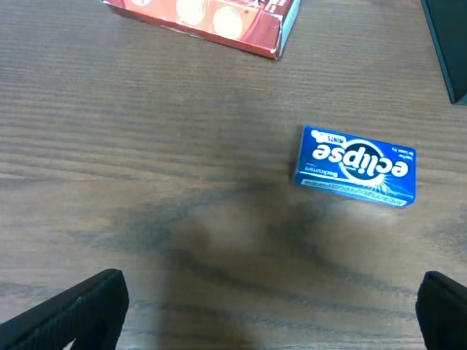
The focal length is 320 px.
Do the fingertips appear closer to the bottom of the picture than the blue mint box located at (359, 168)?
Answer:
Yes.
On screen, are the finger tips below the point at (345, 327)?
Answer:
No.
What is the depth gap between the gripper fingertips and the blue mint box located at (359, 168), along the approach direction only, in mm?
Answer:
That'd be 109 mm.
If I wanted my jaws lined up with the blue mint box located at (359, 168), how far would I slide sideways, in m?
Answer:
My estimate is 0.057 m to the right.
